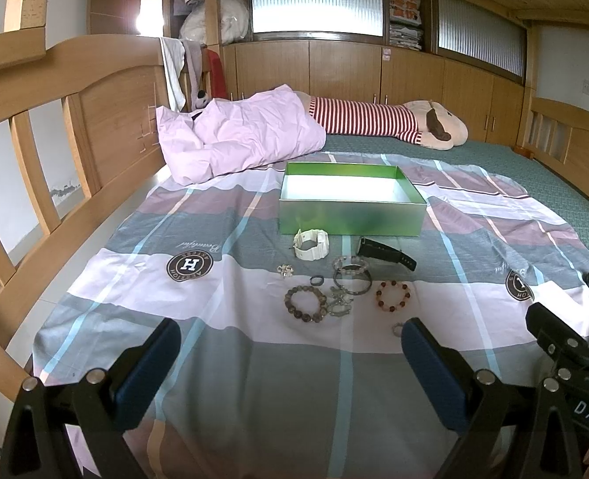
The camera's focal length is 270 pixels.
<question>what depth is the open green box at
Reply in plain English.</question>
<answer>Roughly 468mm.</answer>
<question>Compare the depth of the spot at pixel x=336, y=58 and the spot at pixel x=311, y=368; which is closer to the camera? Reply in plain English.</question>
<answer>Pretty sure it's the spot at pixel x=311, y=368.</answer>
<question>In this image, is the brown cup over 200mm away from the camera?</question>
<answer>There isn't a brown cup in this view.</answer>
<question>Give the pixel coordinates of the black watch.</question>
<answer>x=387, y=254</answer>
<question>Measure the straight-line distance from the spot at pixel x=280, y=462 to the spot at pixel x=190, y=355. Reply in plain English.</question>
<answer>162mm or so.</answer>
